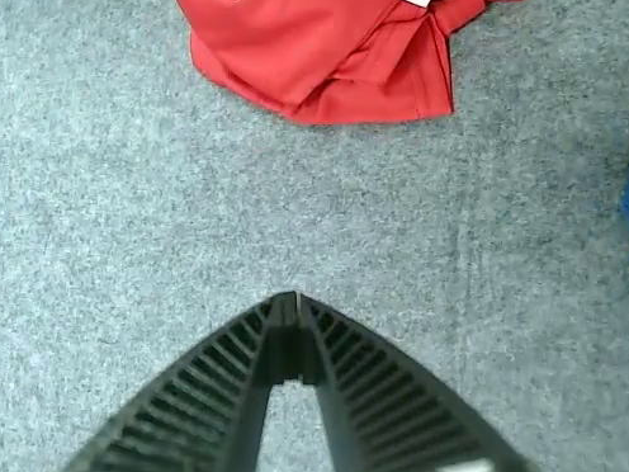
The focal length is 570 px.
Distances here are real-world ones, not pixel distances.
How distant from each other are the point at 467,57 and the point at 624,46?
0.074 meters

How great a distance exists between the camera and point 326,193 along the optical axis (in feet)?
1.046

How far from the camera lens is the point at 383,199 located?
30.6cm

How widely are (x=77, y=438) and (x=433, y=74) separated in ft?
0.994

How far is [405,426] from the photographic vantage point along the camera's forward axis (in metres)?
0.090

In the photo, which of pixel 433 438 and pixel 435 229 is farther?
pixel 435 229

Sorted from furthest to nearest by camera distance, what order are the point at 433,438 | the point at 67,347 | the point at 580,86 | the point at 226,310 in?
the point at 67,347, the point at 226,310, the point at 580,86, the point at 433,438

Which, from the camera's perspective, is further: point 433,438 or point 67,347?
point 67,347

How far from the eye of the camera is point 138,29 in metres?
0.378

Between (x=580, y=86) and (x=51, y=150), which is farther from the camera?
(x=51, y=150)

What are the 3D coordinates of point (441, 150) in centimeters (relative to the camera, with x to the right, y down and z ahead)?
(6.7, -4.5, 29.7)

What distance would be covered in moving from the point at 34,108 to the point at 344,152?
0.234 m

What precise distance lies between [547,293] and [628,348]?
0.041 meters

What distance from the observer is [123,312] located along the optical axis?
361 millimetres

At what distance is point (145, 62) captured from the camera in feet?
1.225

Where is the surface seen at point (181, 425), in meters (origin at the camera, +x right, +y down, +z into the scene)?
(-0.021, 0.030, 0.092)

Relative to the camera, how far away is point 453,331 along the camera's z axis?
28.7 cm

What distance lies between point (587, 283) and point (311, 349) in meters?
0.194

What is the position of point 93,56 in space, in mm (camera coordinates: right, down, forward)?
(-150, -122, 389)

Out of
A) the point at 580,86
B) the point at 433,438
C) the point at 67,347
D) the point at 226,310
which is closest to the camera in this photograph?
the point at 433,438

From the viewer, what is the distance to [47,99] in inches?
15.81

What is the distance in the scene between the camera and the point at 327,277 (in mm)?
314

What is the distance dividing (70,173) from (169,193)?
81 mm
